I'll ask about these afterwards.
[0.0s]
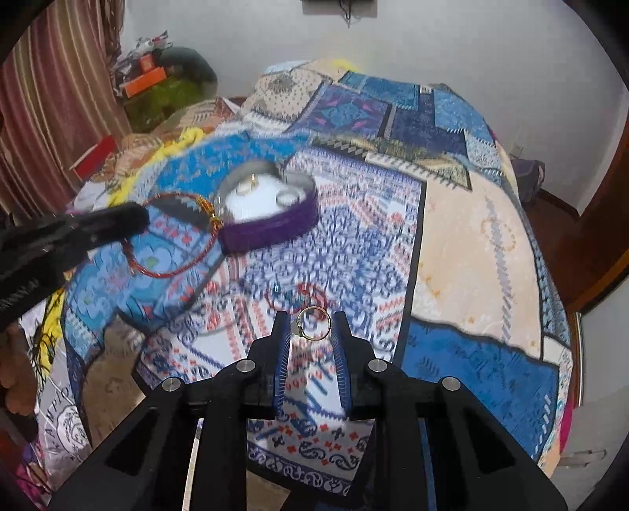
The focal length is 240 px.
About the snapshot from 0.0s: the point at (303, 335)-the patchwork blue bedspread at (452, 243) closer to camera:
The point at (303, 335).
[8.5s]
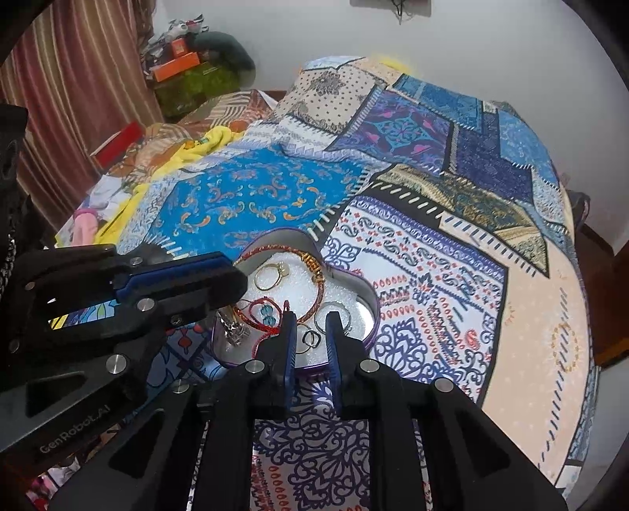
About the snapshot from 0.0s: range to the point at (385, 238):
21.7 centimeters.
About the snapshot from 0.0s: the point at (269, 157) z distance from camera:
33.0 centimeters.
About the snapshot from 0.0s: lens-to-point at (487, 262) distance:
20.1 centimeters.
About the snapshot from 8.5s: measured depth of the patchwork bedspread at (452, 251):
18.9 centimeters.
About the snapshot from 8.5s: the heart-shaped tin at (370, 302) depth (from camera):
13.5 centimeters.
